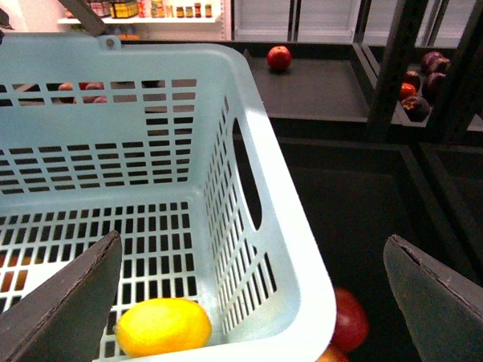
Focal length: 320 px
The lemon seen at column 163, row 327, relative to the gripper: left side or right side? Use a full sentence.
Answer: The side of the gripper that the lemon seen at column 163, row 327 is on is the left.
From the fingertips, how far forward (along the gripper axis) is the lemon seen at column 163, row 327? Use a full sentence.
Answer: The gripper's remaining advance to be level with the lemon seen at column 163, row 327 is 0.084m.
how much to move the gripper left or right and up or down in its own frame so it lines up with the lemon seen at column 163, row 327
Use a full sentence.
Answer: To center the lemon seen at column 163, row 327 on the tool axis, the gripper moves 0.059m to the left and 0.166m down.
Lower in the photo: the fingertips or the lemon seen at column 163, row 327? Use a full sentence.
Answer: The lemon seen at column 163, row 327 is lower in the photo.
